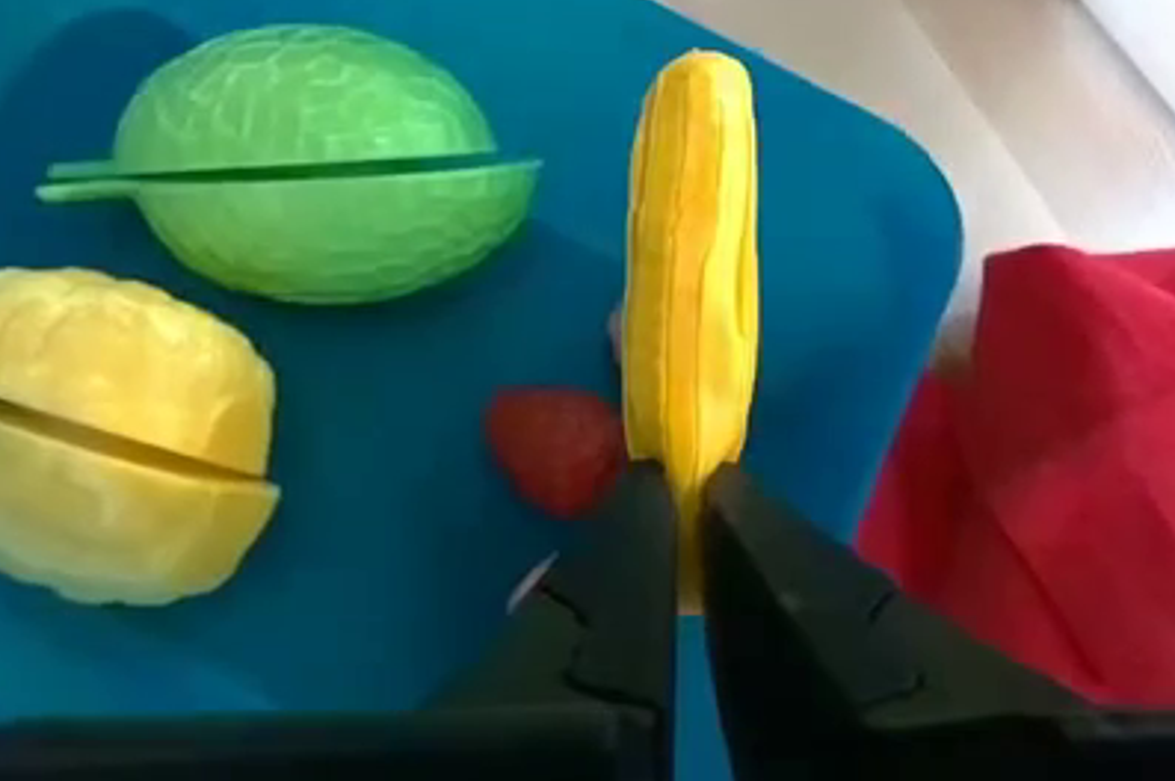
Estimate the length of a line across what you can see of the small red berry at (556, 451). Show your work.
Actual span ≈ 2.3 cm
Endpoints: (556, 389), (556, 516)
Span in the image = 516 − 389 = 127 px
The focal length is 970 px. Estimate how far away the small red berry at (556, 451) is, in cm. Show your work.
Distance = focal length × actual span / span in the image = 970 × 2.3 / 127 = 17.6 cm
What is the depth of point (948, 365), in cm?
20.8
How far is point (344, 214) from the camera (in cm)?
15.3
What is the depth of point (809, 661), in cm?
6.6
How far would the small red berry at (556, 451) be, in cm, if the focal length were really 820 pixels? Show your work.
Distance = focal length × actual span / span in the image = 820 × 2.3 / 127 = 14.9 cm
